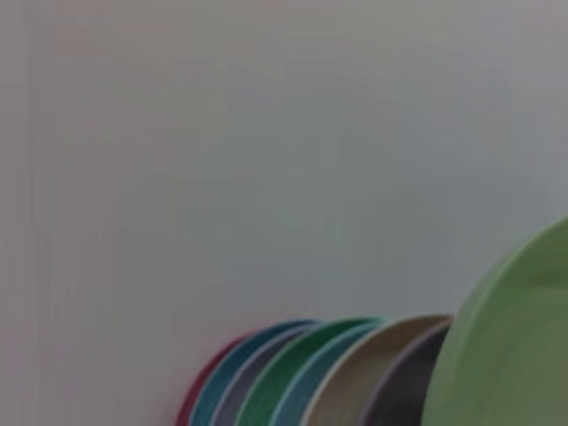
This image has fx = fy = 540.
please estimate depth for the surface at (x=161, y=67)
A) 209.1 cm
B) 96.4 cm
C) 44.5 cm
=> C)
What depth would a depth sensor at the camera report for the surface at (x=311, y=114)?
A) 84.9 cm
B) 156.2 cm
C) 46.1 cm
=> C)
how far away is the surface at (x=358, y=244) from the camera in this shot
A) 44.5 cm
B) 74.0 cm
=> A)
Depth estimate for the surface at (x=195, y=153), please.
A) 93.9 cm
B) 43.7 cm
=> B)
